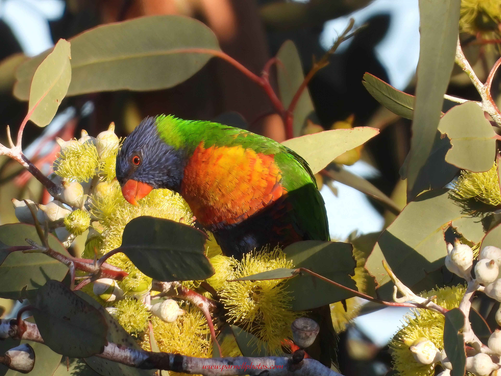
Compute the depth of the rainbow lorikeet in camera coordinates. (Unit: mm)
478 millimeters
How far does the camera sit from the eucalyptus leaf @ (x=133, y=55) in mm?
526 millimeters
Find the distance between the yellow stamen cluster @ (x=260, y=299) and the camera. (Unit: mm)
390 millimeters
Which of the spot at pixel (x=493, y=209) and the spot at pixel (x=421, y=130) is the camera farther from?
The spot at pixel (x=493, y=209)
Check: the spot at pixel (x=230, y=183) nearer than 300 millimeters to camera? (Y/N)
N
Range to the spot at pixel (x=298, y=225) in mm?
495 millimeters
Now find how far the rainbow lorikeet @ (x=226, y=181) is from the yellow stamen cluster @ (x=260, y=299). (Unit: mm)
116 millimeters
